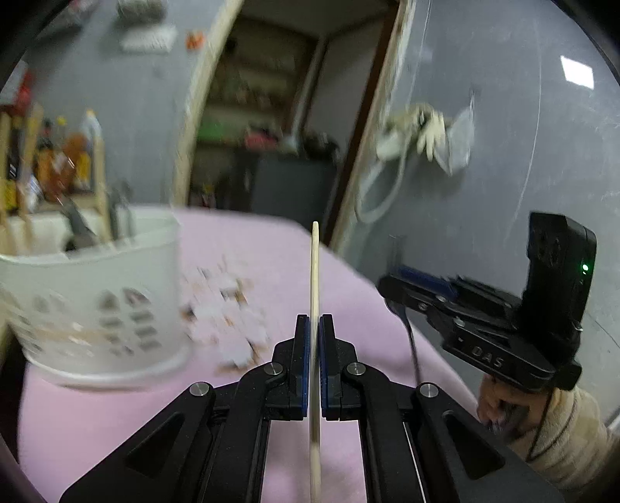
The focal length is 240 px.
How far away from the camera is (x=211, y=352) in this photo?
0.648ft

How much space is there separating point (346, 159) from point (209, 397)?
111.1 centimetres

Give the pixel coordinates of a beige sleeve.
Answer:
(558,433)

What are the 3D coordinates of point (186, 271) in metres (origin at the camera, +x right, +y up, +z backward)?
(-0.173, -0.014, -0.298)

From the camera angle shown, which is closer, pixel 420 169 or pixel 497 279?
pixel 497 279

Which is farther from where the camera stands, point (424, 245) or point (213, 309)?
point (424, 245)

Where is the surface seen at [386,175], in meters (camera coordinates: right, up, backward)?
(0.332, 0.383, -0.972)

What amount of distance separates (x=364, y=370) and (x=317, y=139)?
1399mm

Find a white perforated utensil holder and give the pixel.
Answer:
(97, 301)

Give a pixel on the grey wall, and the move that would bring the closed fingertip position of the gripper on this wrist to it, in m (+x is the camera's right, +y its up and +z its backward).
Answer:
(494,187), offset (0.594, 0.275, -0.446)

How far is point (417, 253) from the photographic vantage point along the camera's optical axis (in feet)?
2.842

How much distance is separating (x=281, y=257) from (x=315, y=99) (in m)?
1.764

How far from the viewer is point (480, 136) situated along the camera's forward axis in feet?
1.916

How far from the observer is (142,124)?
19.45 inches

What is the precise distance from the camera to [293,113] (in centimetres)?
175.7

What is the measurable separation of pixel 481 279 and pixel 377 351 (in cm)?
61.1

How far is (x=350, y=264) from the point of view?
1.163 meters

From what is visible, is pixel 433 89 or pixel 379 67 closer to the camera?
pixel 433 89

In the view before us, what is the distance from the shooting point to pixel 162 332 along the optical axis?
0.142 m

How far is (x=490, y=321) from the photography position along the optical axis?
113 mm

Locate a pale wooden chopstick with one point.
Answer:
[314, 278]
